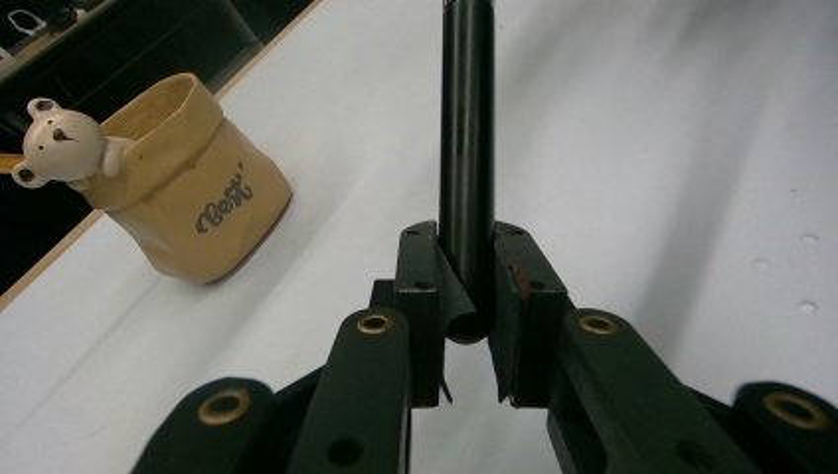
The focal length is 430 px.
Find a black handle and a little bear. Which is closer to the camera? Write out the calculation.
Black handle: pixel (469, 149), depth ≈ 9.8 cm
Little bear: pixel (62, 145), depth ≈ 16.0 cm
Depths: 9.8 < 16.0
Closer: black handle
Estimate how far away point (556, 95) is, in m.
0.208
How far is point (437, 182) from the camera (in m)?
0.204
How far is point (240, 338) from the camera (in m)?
0.194
